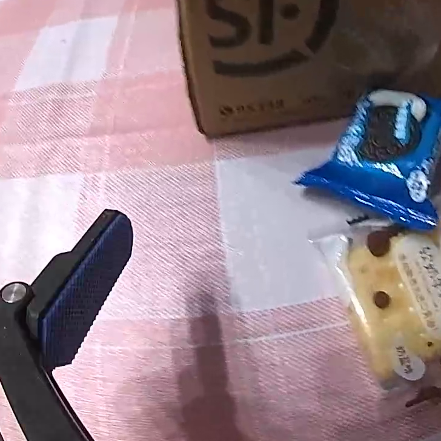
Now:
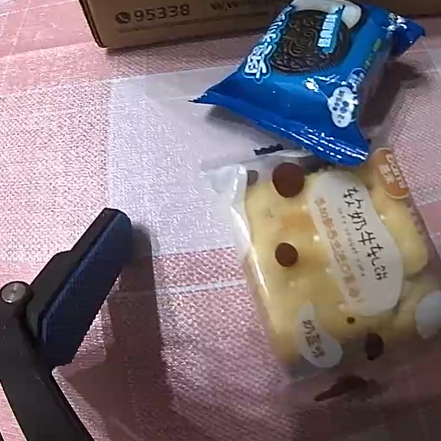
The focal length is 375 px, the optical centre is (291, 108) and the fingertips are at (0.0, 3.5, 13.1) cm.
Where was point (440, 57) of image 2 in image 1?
out of view
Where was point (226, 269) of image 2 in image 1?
[330, 315]
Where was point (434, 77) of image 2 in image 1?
out of view
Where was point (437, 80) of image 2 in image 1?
out of view
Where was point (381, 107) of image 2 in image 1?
[440, 178]
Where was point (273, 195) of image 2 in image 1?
[368, 255]
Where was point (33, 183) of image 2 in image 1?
[149, 252]
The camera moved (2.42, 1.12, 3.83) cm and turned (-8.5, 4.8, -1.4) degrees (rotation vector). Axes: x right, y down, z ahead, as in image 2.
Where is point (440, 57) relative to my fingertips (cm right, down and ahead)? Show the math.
Match in image 1: out of view, so can't triangulate
Depth ≈ 18.3 cm
Right of the camera ≈ 7.7 cm
Down from the camera ≈ -2.6 cm
From the fingertips = (right, down, depth) - fingertips = (7.7, -2.6, 18.3) - (0.0, 3.5, 13.1) = (7.7, -6.1, 5.2) cm
Between the fingers? no
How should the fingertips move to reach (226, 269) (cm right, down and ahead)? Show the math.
Match in image 1: (330, 315)
Lens distortion: too large to triangulate
Depth ≈ 11.8 cm
Right of the camera ≈ -2.2 cm
Down from the camera ≈ 5.5 cm
From the fingertips = (right, down, depth) - fingertips = (-2.2, 5.5, 11.8) - (0.0, 3.5, 13.1) = (-2.2, 2.0, -1.3) cm
Between the fingers? maybe
